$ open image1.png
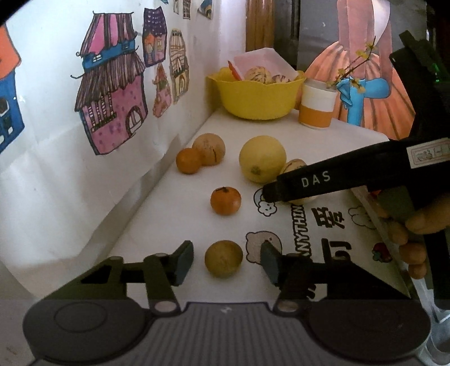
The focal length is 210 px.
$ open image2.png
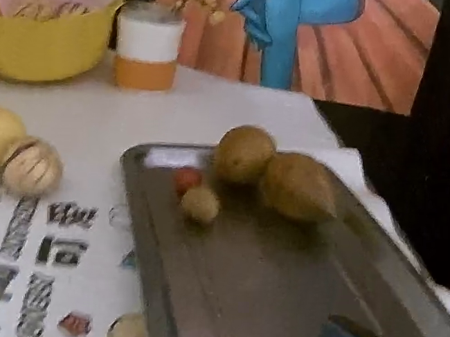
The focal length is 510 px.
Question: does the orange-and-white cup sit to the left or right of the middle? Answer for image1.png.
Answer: right

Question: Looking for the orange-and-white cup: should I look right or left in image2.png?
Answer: left

